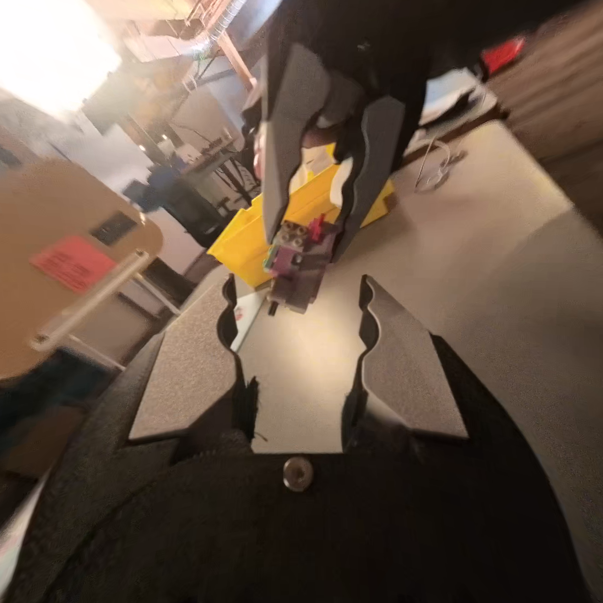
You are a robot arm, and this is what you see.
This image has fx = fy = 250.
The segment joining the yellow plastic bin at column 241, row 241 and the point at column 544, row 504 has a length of 40.3 cm.
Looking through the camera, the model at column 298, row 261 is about 14.8 cm away.
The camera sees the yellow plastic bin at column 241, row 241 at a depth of 40.1 cm.
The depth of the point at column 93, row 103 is 70.6 cm.
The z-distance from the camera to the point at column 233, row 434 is 6.4 cm.
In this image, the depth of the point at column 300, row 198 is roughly 35.2 cm.
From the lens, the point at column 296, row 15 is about 12.7 cm away.
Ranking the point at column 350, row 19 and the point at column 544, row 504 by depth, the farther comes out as the point at column 350, row 19.
